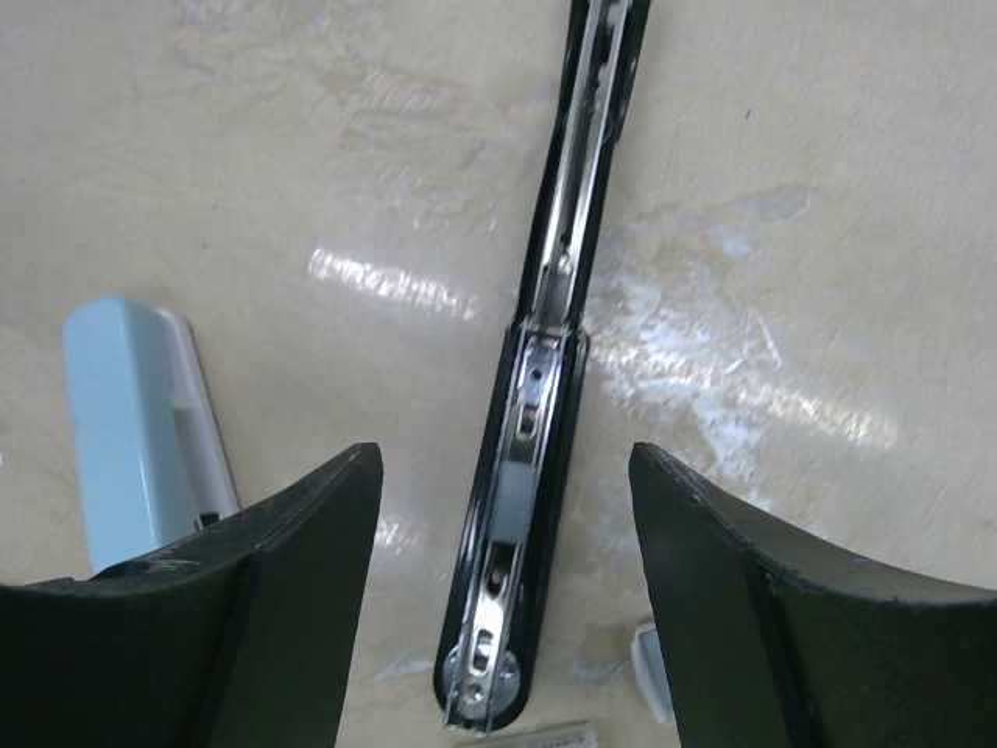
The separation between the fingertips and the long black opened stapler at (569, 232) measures 100 millimeters.
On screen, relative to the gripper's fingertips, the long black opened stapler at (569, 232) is higher.
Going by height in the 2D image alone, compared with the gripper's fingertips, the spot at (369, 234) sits higher.
